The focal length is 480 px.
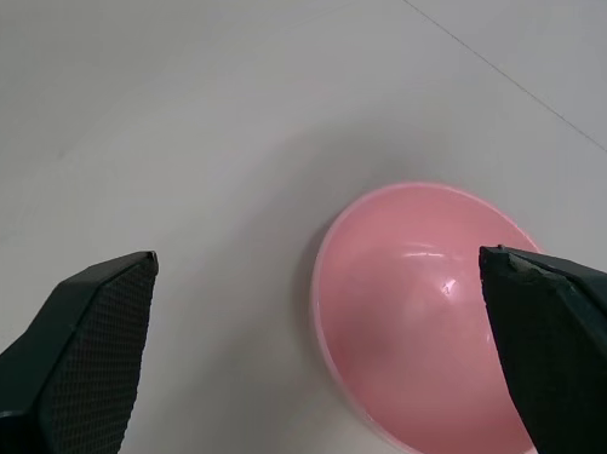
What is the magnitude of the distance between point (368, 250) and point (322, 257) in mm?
49

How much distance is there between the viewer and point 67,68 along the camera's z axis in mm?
291

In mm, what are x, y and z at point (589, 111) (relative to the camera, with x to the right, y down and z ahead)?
(244, -99, 414)

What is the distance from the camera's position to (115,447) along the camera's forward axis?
79mm

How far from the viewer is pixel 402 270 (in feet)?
0.952

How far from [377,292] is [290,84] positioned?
159mm

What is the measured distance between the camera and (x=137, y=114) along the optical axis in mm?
292

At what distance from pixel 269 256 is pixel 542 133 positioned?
10.04 inches

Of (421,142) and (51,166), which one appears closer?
(51,166)

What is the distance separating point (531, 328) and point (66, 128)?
0.895ft

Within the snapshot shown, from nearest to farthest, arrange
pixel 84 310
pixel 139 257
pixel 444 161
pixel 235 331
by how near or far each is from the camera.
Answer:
pixel 84 310
pixel 139 257
pixel 235 331
pixel 444 161

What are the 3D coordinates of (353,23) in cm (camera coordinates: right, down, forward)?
(4.0, -16.5, 38.2)

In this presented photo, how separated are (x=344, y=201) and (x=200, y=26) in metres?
0.166

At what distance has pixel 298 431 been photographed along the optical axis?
0.801 ft

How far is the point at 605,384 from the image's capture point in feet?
0.215

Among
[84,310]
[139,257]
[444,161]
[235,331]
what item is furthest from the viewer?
[444,161]

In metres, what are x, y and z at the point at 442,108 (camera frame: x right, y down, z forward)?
(0.107, -0.091, 0.369)

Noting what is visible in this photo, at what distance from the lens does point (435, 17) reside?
414mm

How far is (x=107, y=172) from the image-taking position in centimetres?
27.1

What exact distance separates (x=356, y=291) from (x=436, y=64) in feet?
0.710

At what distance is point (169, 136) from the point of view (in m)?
0.292

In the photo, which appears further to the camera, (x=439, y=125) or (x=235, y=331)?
(x=439, y=125)
